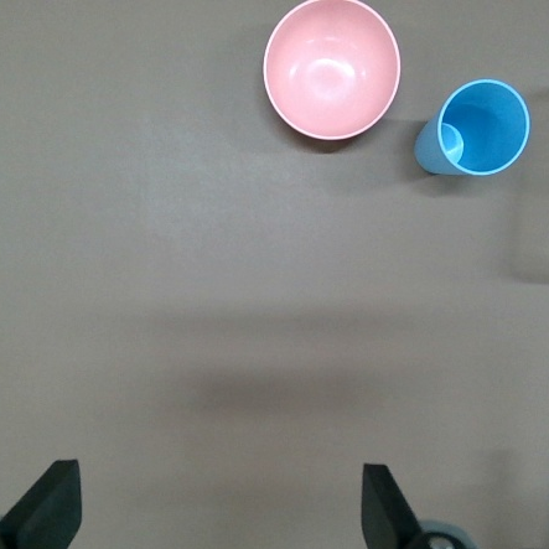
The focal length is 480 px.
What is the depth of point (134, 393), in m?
0.57
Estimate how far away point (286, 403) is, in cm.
56.9
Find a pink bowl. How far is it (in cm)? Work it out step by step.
Pixel: (332, 56)
Opposite edges: (264, 70), (399, 70)
Apparent size = 399 - 264 = 135 px
True size: about 13.3 cm
Depth = focal length * true size / apparent size = 480 * 13.3 / 135 = 47.3 cm
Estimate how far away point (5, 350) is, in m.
0.56
